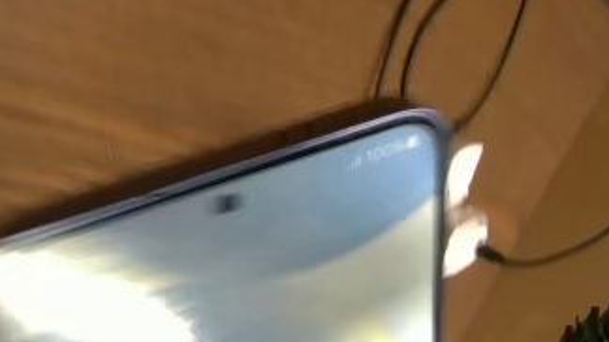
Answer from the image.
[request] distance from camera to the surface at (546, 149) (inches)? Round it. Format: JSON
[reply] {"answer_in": 31}
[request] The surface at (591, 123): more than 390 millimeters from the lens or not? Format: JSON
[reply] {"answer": true}
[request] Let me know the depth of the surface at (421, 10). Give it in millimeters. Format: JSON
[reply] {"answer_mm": 423}
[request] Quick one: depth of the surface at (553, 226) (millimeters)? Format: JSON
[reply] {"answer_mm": 870}
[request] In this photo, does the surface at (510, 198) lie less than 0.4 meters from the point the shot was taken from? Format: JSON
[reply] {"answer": false}
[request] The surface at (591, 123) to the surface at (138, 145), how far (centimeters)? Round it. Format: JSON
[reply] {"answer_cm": 74}
